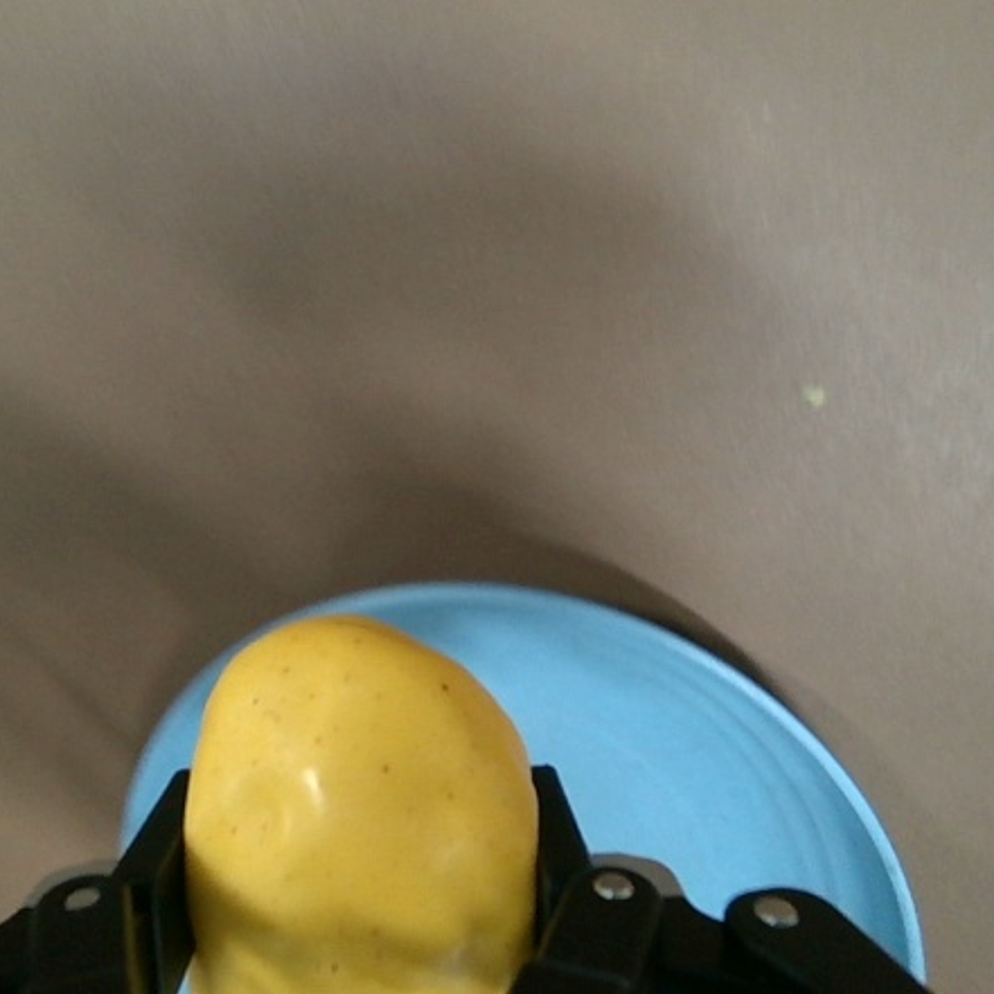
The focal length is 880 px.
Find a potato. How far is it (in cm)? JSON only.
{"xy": [352, 819], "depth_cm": 12.5}
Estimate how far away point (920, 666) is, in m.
0.20
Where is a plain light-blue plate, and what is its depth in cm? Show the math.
Pixel: (722, 765)
Endpoints: (374, 590), (913, 905)
Span in pixels = √((913 - 374)² + (905 - 590)²) = 624 px
Real span ≈ 13.8 cm
Distance = focal length · real span / span in pixels = 880 · 13.8 / 624 = 19.5 cm
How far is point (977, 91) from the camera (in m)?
0.17
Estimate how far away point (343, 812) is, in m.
0.13
